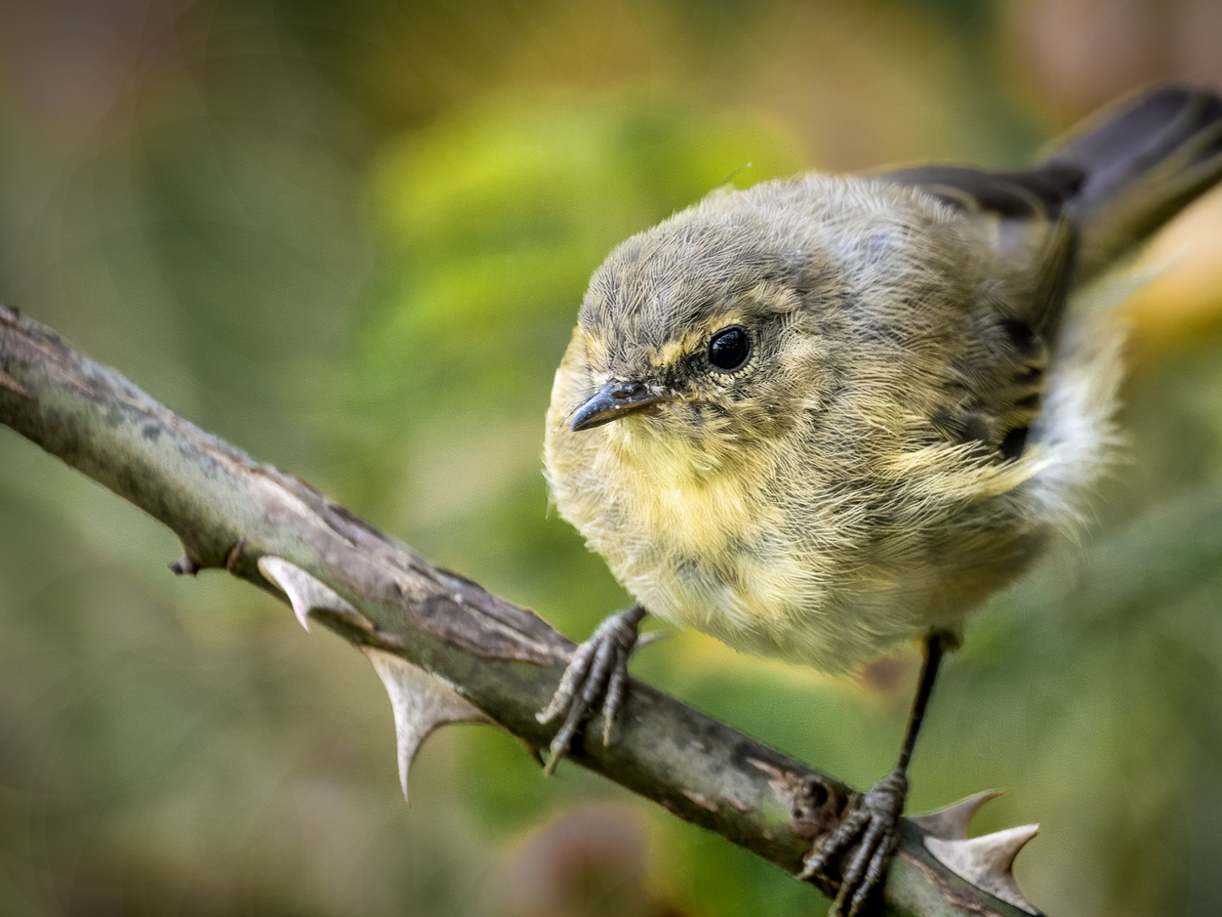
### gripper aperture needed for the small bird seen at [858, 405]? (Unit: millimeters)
40 mm

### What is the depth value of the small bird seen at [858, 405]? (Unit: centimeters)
12 cm

